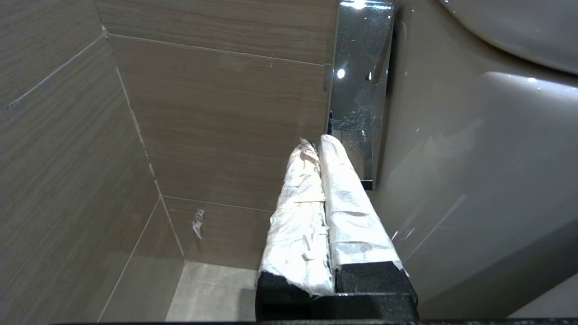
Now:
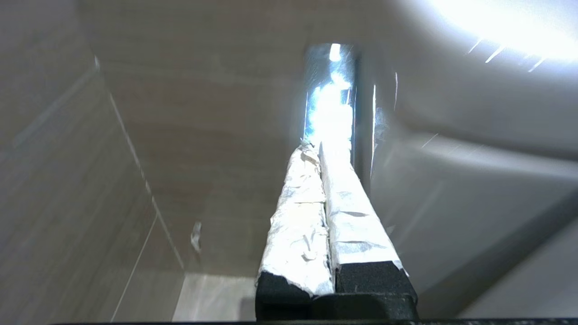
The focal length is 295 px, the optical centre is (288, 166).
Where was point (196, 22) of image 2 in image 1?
out of view
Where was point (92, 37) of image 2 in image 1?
out of view
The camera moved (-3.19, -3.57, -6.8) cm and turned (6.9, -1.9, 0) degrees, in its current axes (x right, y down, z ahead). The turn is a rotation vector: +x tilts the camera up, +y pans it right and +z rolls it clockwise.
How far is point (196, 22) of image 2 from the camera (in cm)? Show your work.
Match in image 1: out of view, so can't triangulate
Depth ~ 31.1 cm
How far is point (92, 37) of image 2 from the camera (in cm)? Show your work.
Match in image 1: out of view, so can't triangulate
Depth ~ 31.9 cm
